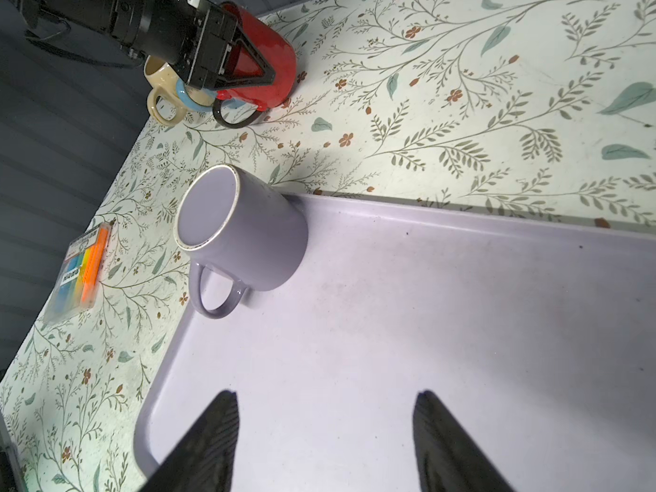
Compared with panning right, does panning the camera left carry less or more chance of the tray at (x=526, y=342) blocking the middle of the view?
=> less
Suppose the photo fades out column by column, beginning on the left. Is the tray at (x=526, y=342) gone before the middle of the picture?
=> no
